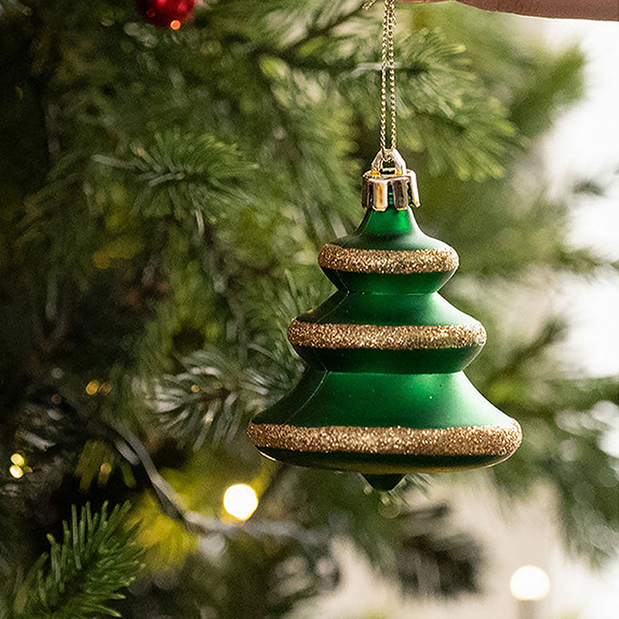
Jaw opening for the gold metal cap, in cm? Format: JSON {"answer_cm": 1.3}
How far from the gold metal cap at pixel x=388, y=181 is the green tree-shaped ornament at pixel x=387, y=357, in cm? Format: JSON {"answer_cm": 4.4}
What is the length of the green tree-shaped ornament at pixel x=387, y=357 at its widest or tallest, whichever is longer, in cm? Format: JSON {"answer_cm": 7.8}
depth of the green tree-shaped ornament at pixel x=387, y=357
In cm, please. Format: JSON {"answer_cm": 36.1}
